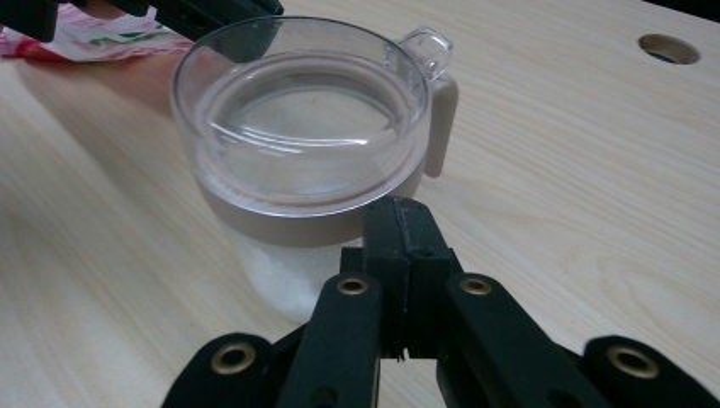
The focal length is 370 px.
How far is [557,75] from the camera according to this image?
299 millimetres

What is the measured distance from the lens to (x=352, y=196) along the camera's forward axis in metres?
0.10

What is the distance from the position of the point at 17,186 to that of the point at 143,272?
0.359 ft

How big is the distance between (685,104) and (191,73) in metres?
0.35

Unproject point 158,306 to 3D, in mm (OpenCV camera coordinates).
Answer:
(-97, 50, 178)

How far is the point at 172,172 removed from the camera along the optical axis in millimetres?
229

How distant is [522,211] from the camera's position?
21.6cm

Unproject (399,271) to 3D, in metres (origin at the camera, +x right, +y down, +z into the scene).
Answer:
(0.008, 0.014, 0.076)

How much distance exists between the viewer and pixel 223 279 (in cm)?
18.7

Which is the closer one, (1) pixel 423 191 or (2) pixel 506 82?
(1) pixel 423 191

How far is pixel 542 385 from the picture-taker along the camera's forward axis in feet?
0.16

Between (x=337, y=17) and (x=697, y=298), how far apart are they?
335mm

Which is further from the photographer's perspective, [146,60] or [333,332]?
[146,60]

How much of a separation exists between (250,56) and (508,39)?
288 millimetres

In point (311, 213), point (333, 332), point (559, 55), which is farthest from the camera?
point (559, 55)

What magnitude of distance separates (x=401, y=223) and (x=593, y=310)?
146 millimetres

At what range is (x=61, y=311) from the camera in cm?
17.5

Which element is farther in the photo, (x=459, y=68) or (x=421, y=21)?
(x=421, y=21)

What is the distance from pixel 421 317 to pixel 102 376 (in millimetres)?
158

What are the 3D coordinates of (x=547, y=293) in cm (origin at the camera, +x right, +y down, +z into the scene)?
(9.5, 4.5, 18.6)

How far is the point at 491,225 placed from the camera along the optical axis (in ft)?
0.69

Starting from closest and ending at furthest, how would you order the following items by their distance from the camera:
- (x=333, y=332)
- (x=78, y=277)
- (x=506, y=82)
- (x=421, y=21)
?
(x=333, y=332) < (x=78, y=277) < (x=506, y=82) < (x=421, y=21)

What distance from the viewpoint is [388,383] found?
0.16 m
